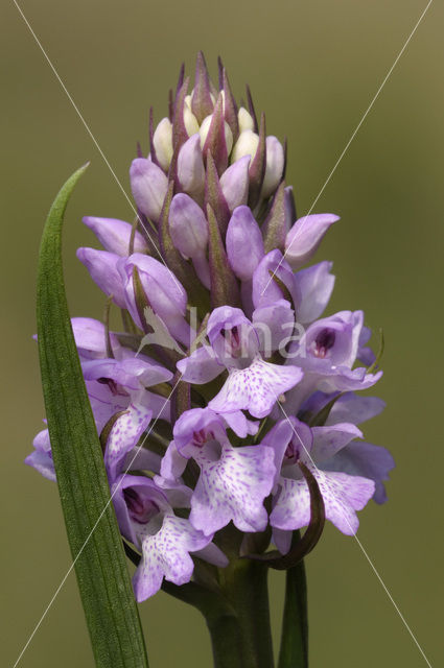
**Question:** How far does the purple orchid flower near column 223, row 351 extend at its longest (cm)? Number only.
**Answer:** 6.0

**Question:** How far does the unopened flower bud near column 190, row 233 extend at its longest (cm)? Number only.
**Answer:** 1.1

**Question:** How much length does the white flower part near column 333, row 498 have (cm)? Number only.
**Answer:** 1.1

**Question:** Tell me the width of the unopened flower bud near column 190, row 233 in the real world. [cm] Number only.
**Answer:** 0.4

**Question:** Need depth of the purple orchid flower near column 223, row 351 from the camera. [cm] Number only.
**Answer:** 14.1

